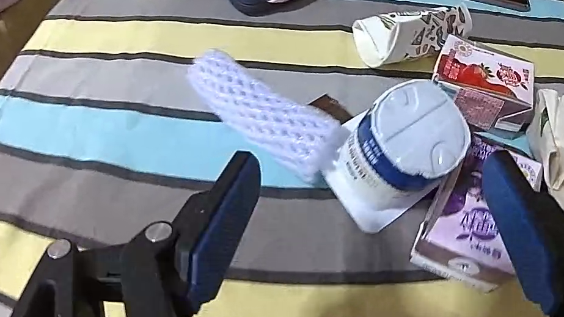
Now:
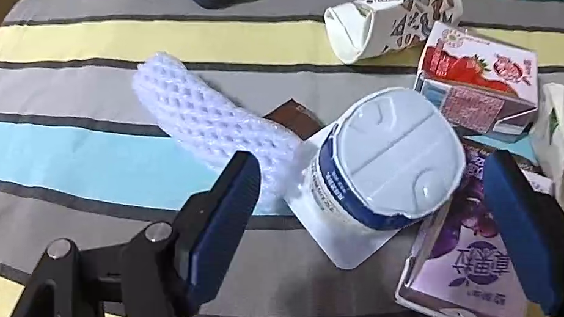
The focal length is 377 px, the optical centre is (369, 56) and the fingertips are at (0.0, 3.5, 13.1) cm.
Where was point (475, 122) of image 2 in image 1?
[480, 119]
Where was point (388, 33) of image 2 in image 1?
[409, 42]
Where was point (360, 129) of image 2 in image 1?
[391, 109]
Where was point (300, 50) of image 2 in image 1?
[332, 55]
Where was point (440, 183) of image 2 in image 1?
[451, 152]
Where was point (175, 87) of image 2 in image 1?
[229, 78]
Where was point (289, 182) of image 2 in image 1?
[327, 158]
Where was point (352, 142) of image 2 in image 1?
[385, 118]
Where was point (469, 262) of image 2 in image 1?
[472, 222]
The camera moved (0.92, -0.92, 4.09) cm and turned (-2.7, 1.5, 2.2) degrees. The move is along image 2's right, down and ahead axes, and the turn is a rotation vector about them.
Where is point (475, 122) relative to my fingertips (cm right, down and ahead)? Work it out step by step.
In image 1: (480, 119)
Lens distortion: small
Without the rotation = (480, 119) rotated by (2.7, -1.5, -2.2) degrees = (471, 96)
Parallax in y = 96 - 122 = -26 px
Pixels from centre = 96 - 56 = 40 px
Depth = (focal length * move down - pixels from centre * move ahead) / parallax = (377 * (-0.92) - 40 * 4.09) / (-26) = (-346.84 - 163.6) / (-26) = -510.44 / (-26) = 19.6 cm
Right of the camera ~ 5.8 cm
Down from the camera ~ 3.6 cm
Offset = (right, down, depth) - fingertips = (5.8, 3.6, 19.6) - (0.0, 3.5, 13.1) = (5.8, 0.1, 6.5) cm
Between the fingers? no
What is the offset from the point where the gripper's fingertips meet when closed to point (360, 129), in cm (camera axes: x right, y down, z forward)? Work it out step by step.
In image 1: (391, 109)
Lens distortion: small
Without the rotation = (391, 109) rotated by (2.7, -1.5, -2.2) degrees = (383, 90)
Parallax in y = 90 - 129 = -39 px
Pixels from centre = 90 - 56 = 34 px
Depth = (focal length * move down - pixels from centre * move ahead) / parallax = (377 * (-0.92) - 34 * 4.09) / (-39) = (-346.84 - 139.06) / (-39) = -485.9 / (-39) = 12.5 cm
Right of the camera = (x - centre x) * depth / focal length = (360 - 369) * 12.5 / 377 = -0.3 cm
Down from the camera = (y - centre y) * depth / focal length = (129 - 56) * 12.5 / 377 = 2.4 cm
Offset = (right, down, depth) - fingertips = (-0.3, 2.4, 12.5) - (0.0, 3.5, 13.1) = (-0.3, -1.1, -0.6) cm
Between the fingers? maybe
